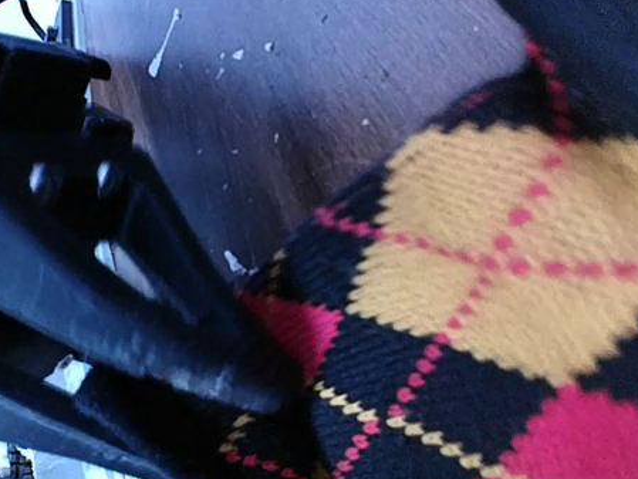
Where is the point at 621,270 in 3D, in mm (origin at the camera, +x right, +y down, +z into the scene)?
(37, 3, 51)

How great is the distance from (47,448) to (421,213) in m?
0.085

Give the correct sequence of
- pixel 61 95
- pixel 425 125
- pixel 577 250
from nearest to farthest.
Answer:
pixel 577 250, pixel 425 125, pixel 61 95

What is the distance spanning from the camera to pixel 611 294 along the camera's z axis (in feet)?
0.170

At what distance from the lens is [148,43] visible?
185mm

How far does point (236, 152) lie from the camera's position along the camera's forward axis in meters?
0.126

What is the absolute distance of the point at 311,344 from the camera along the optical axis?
0.278ft

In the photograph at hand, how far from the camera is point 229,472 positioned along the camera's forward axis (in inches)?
3.07

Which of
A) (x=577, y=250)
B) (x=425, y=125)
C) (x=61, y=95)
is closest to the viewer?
(x=577, y=250)

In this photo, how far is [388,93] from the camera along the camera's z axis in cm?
8.5

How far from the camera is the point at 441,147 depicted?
7.2 cm

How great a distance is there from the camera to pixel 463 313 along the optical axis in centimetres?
6.6

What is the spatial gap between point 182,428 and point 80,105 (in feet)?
0.290

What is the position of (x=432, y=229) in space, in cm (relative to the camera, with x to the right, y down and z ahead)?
(1.7, -0.2, 7.1)

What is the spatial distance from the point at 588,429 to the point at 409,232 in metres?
0.039

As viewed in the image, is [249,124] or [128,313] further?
[249,124]

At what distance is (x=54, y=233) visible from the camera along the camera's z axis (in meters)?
0.074

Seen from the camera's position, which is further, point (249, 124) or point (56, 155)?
point (249, 124)

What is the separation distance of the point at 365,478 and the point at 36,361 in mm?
84

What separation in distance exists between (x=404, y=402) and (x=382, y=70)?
2.29 inches

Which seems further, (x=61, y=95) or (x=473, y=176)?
(x=61, y=95)

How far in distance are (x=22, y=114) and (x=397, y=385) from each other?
0.106 meters

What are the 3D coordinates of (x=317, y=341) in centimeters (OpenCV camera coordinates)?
(0.0, 1.8, 8.4)
